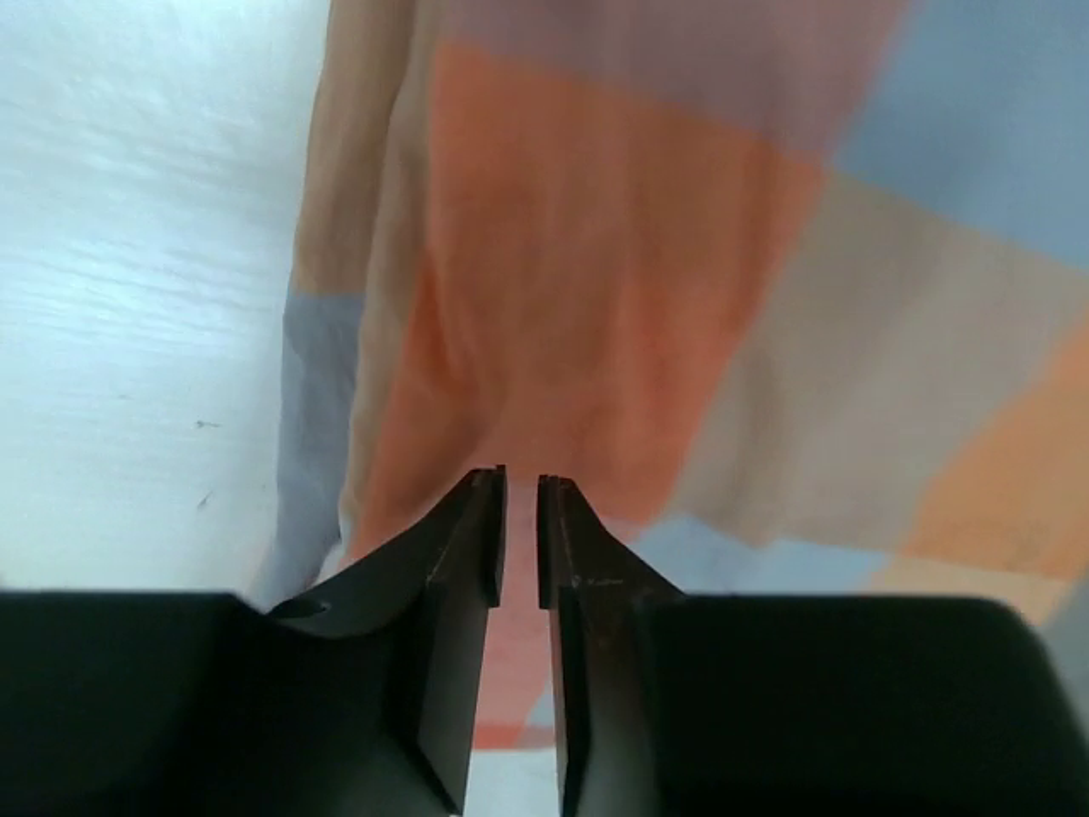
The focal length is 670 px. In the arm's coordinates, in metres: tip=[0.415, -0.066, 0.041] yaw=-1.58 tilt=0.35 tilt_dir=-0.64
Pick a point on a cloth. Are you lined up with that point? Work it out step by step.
Cloth: pixel (735, 264)
Spot straight below the gripper: (505, 443)
Error right in the picture ≈ 0.054 m
Error up in the picture ≈ 0.042 m
Picture right, in the arm's axes = (cos(yaw), sin(yaw)) = (cos(-1.58), sin(-1.58)) = (-0.009, -1.000)
Picture up, in the arm's axes = (-sin(yaw), cos(yaw)) = (1.000, -0.009)
Move = error right * picture right + error up * picture up = 0.054 * (-0.009, -1.000) + 0.042 * (1.000, -0.009) = (0.042, -0.054) m
Target = tip + move = (0.415, -0.066) + (0.042, -0.054) = (0.457, -0.120) m
Length of the move = sqrt(0.042^2 + (-0.054)^2) = 0.068 m
Lined up (within 0.02 m)? 0.068 >= 0.02, so no
